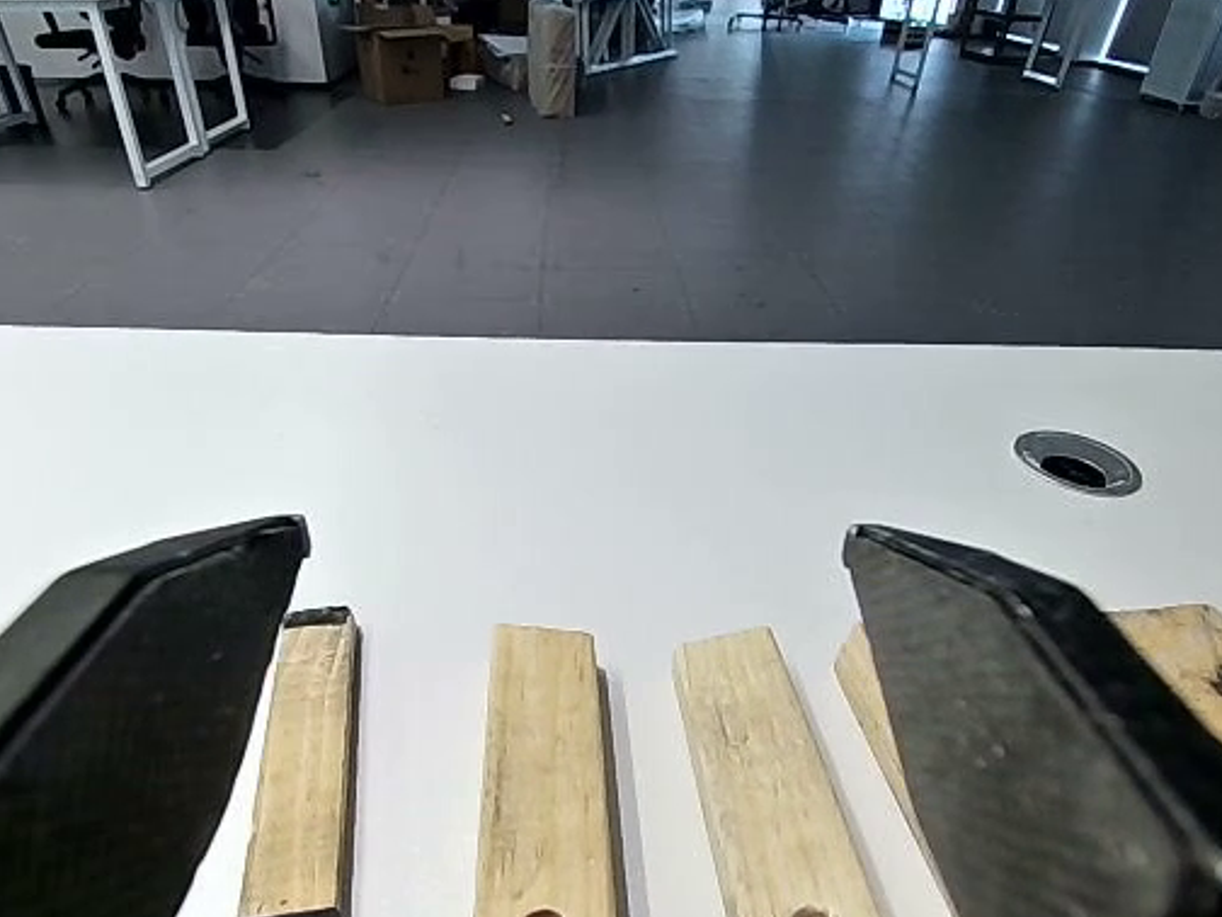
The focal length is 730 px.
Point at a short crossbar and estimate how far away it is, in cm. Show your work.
Position in the image: (297, 818)
Opposite edges: (252, 824), (353, 831)
Size in pixels = √((353 - 252)² + (831 - 824)²) = 101 px
True size ≈ 2.7 cm
Depth = focal length · true size / size in pixels = 730 · 2.7 / 101 = 19.5 cm
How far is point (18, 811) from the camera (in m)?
0.051
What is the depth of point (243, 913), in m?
0.185
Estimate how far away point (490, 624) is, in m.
0.279
